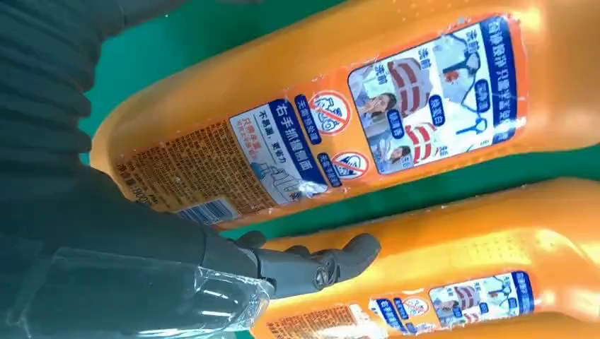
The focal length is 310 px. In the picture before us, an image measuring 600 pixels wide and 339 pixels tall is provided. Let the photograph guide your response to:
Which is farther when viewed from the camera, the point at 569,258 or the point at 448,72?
the point at 569,258

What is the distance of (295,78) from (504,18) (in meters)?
0.072

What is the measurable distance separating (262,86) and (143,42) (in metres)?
0.107

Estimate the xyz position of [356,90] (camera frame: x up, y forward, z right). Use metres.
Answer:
(0.030, 0.113, 0.021)

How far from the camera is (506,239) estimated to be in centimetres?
17.0

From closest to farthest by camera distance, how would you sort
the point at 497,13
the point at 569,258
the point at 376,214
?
1. the point at 497,13
2. the point at 569,258
3. the point at 376,214

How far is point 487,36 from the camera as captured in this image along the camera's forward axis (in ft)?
0.330

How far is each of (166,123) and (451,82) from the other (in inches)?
4.46

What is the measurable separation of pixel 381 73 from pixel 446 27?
26 millimetres

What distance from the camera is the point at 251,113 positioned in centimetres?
12.2

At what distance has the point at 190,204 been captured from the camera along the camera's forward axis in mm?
144

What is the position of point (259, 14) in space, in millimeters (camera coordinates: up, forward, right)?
(84, 162, -22)

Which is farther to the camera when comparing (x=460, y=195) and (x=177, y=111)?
(x=460, y=195)

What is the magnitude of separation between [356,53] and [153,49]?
13.2 cm

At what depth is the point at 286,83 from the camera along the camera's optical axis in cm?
11.8

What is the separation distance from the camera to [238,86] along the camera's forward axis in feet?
0.403

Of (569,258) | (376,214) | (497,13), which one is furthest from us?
(376,214)

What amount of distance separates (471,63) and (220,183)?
0.357ft

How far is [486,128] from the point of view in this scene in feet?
0.372

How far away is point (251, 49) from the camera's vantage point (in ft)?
0.419

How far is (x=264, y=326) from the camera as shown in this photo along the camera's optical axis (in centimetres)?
21.0

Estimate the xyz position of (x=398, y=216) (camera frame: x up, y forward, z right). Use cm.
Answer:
(-3.1, 21.4, 6.9)
